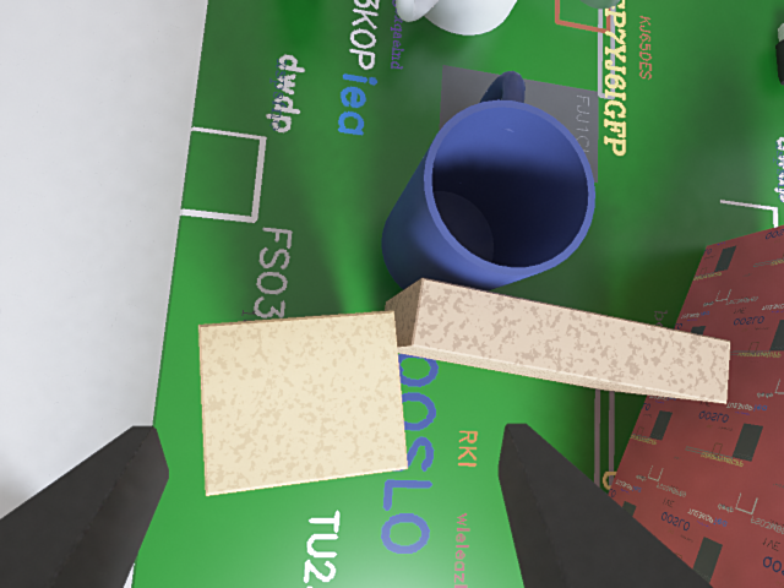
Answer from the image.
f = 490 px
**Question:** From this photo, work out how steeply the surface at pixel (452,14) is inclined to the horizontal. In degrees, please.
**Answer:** 90

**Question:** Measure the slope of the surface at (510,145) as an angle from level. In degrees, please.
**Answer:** 90

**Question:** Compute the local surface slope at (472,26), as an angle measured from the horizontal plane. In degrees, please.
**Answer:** 90

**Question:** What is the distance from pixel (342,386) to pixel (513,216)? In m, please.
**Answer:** 0.165

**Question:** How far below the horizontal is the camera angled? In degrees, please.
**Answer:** 78

